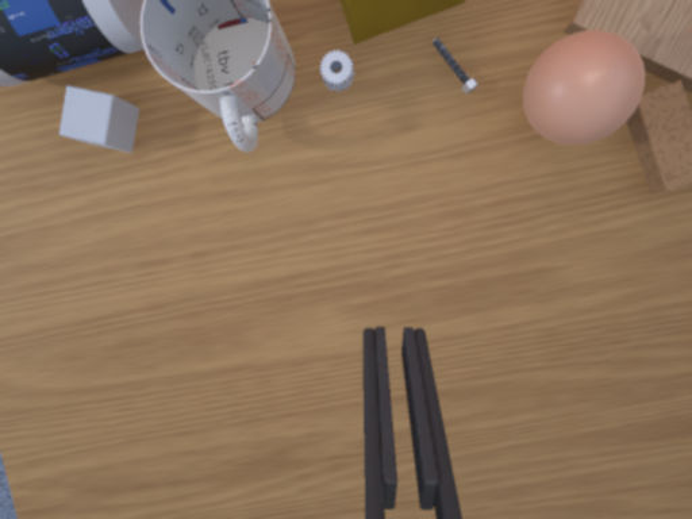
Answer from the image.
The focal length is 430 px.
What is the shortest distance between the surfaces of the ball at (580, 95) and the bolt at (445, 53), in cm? Approximately 3.1 centimeters
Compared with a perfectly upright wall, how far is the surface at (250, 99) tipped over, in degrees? Approximately 0 degrees
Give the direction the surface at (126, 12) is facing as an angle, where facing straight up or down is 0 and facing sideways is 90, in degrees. Approximately 90 degrees
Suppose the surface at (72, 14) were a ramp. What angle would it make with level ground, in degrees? Approximately 39 degrees
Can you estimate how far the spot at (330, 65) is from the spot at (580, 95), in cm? Approximately 15.9 centimeters
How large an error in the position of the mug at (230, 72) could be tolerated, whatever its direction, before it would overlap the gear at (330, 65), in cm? Approximately 2.0 centimeters
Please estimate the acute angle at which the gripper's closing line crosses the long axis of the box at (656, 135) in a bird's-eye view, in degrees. Approximately 69 degrees
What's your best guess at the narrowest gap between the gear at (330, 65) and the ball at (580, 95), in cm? Approximately 11.4 centimeters
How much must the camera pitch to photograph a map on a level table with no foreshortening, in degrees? Approximately 6 degrees
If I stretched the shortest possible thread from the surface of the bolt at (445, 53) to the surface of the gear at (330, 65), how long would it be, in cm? Approximately 5.8 centimeters
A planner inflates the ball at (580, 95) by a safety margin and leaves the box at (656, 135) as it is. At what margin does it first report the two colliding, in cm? Approximately 1.2 centimeters
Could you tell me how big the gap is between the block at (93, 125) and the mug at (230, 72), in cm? Approximately 4.7 centimeters
